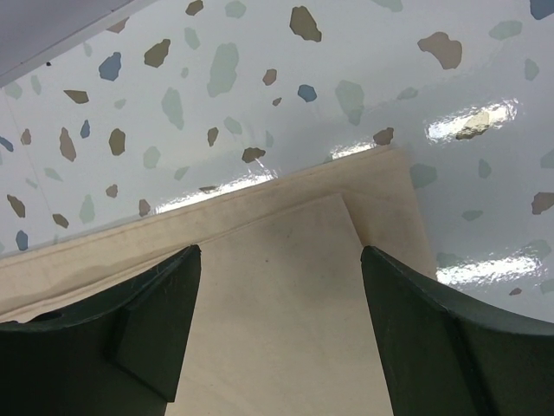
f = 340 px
Measure how far the cloth at (277, 295) is from the gripper's fingertips.
Answer:
5.0 cm
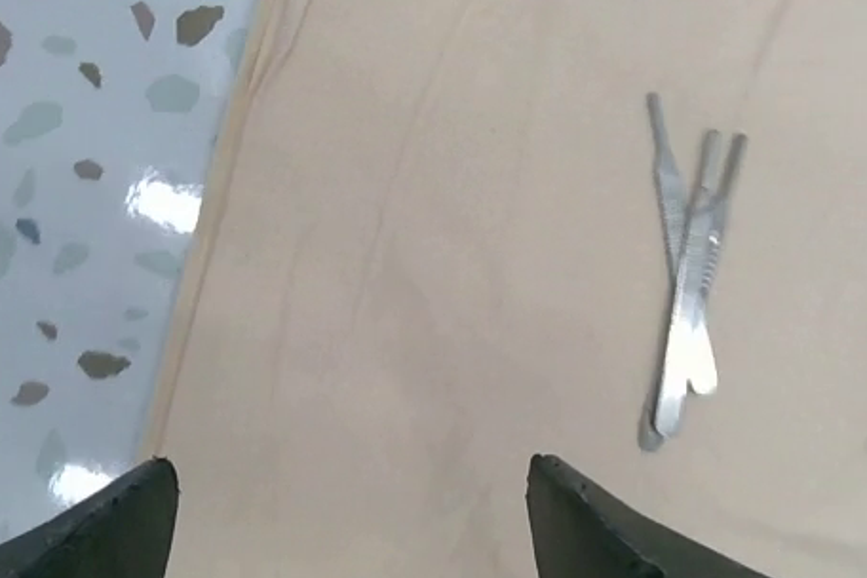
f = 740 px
Measure how far the smooth tan cloth at (419, 267) is from the gripper's fingertips.
Answer:
15.4 cm
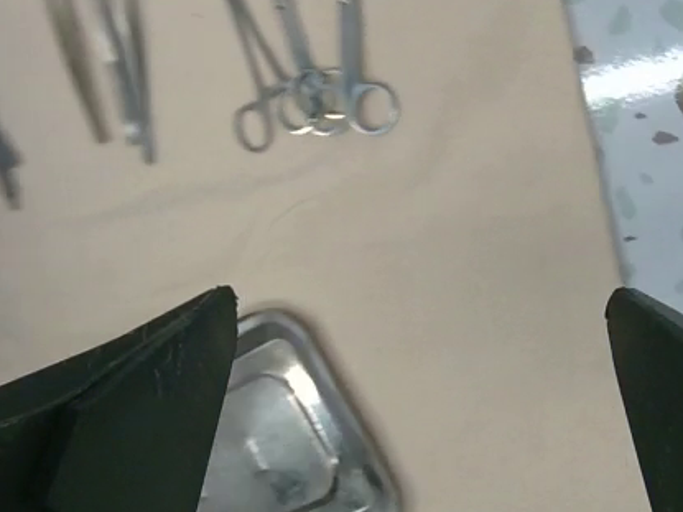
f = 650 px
Measure how far the shiny round-cornered tray at (283, 478) is from the gripper's fingertips.
Answer:
31.6 cm
